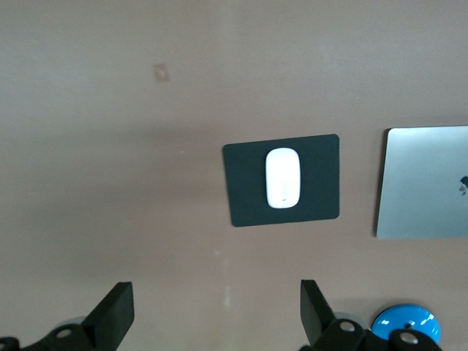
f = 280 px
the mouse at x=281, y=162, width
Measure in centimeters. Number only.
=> 6.1
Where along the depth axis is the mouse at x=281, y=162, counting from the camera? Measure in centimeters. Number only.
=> 50.0
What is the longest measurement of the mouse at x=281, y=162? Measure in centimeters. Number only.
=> 11.1
